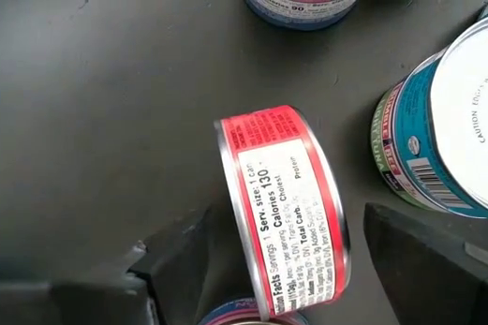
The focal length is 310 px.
> Moving the red-labelled tin @ (283, 215) toward the white lid @ (471, 122): is that a move to the left or to the right in this view?
right
> Image question: is the white lid @ (471, 122) up or down from the red-labelled tin @ (283, 215)?
up
